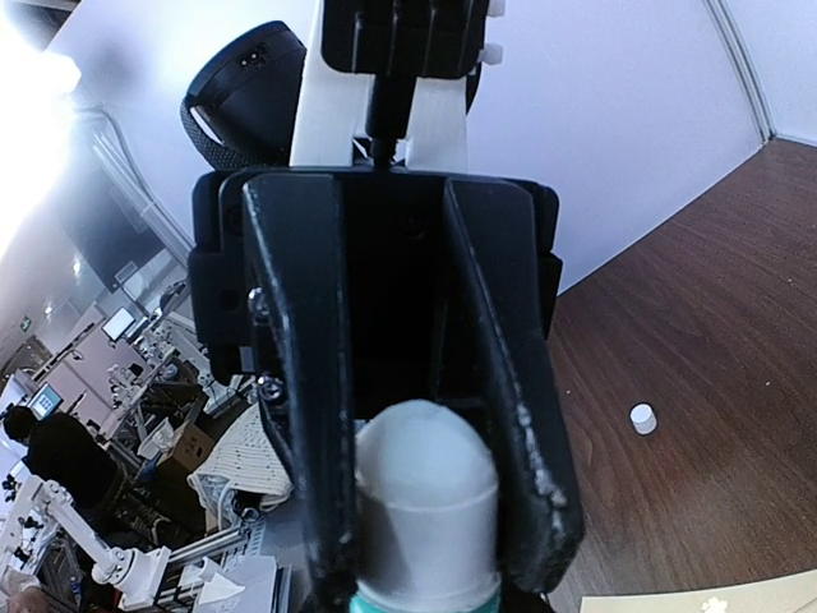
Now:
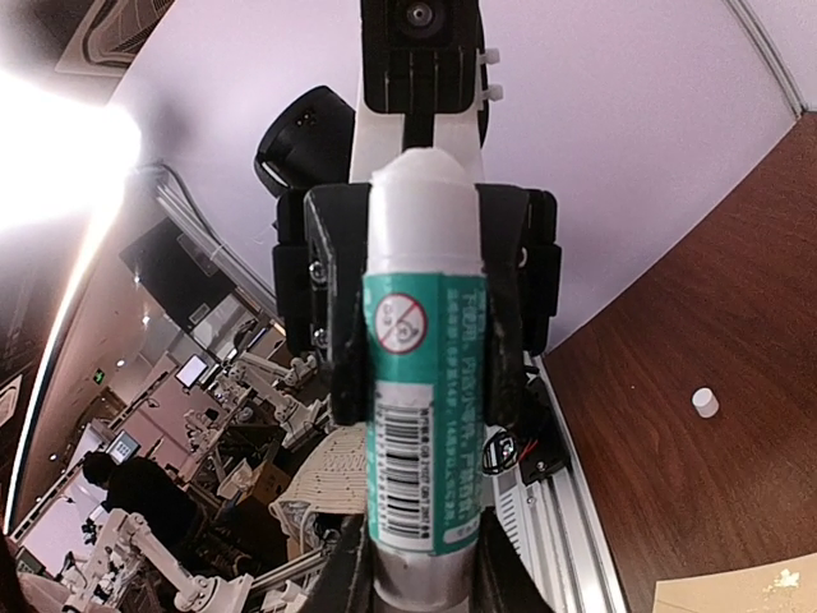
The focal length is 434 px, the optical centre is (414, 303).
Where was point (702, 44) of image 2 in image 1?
[682, 53]
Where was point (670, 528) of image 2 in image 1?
[599, 543]
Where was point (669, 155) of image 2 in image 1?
[630, 158]
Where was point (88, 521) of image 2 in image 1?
[9, 478]
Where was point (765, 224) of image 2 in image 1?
[721, 243]
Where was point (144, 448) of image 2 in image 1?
[67, 403]
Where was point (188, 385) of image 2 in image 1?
[114, 338]
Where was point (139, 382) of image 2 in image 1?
[66, 332]
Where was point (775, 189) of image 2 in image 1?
[735, 209]
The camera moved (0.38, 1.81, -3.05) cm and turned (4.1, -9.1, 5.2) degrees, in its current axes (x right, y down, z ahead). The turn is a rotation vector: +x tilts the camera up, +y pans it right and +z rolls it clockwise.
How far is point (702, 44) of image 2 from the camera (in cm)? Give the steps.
Same point in image 1: (682, 53)
Lens distortion: too large to triangulate
Depth by eye ≈ 54.5 cm
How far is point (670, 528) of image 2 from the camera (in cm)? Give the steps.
Same point in image 1: (599, 543)
Lens distortion: too large to triangulate
Depth by eye ≈ 31.6 cm
